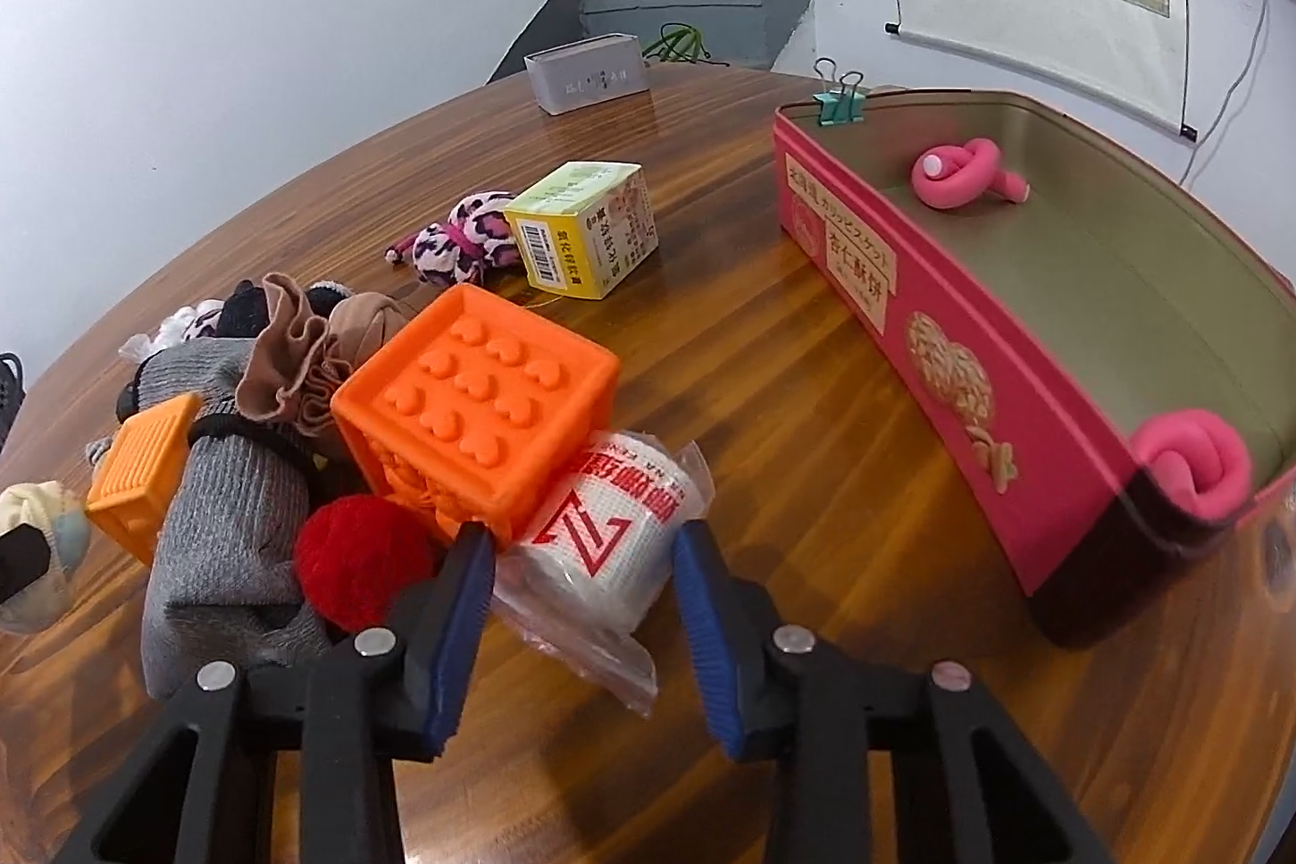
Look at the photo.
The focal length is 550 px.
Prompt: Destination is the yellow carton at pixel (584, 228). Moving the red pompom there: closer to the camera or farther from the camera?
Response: Farther

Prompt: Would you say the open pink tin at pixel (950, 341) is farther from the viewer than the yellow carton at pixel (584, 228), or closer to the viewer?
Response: Closer

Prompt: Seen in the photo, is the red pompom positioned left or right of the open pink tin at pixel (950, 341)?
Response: Left

